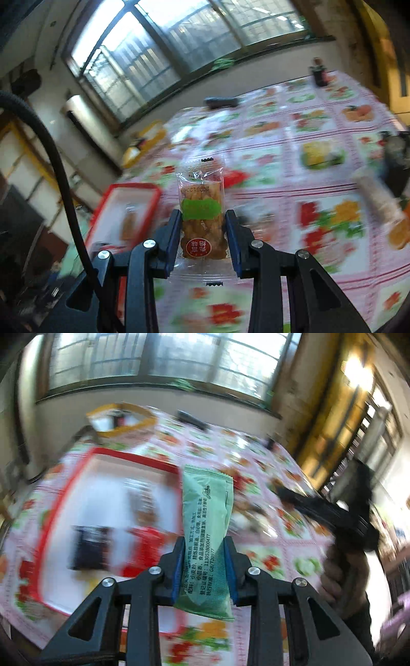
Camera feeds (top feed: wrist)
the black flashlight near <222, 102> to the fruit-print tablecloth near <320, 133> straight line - 15.7 in
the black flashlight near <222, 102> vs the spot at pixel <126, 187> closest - The spot at pixel <126, 187>
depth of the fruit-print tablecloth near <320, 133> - 8.8 in
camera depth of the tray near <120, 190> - 15.5 in
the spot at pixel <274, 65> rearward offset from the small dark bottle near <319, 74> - 21.8 in
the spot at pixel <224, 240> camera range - 4.0 in
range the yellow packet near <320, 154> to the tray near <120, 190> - 18.0 in
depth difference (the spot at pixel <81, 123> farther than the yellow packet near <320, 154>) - 47.2 in
